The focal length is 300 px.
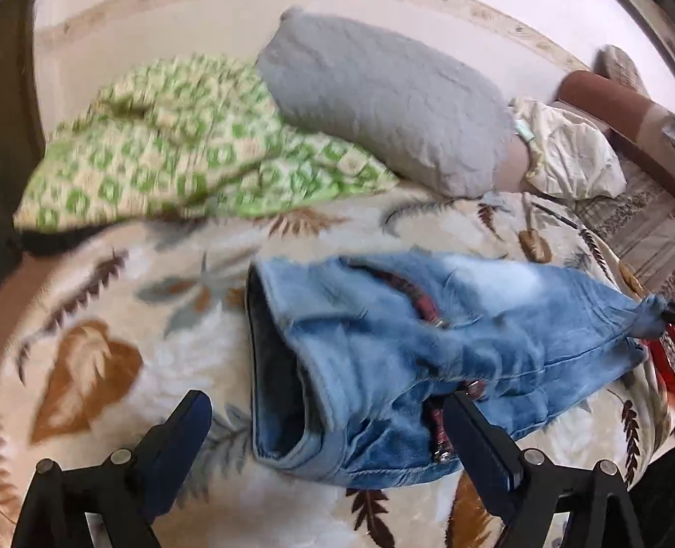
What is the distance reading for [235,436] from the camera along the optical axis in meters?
0.190

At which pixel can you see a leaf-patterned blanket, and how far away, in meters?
[95,366], 0.192 meters

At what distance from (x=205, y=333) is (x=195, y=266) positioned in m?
0.107

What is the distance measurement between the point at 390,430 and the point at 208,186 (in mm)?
395

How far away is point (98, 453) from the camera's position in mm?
148

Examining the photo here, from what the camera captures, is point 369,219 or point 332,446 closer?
point 332,446

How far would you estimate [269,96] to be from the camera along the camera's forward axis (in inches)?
18.91

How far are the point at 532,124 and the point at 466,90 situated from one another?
34.5cm

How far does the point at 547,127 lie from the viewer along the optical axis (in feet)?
2.189

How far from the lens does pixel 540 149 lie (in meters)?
0.668

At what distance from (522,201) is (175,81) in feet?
2.770

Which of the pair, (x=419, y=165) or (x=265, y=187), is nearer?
(x=265, y=187)

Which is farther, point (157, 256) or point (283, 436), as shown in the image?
point (157, 256)

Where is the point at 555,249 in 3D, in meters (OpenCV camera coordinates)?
(0.456, -0.066, 0.515)

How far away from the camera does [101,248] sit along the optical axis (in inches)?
13.60

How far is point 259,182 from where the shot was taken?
17.79 inches

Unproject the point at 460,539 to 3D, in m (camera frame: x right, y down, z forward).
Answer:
(0.097, 0.194, 0.147)

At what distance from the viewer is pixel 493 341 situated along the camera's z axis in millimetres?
215

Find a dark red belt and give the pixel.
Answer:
(440,430)
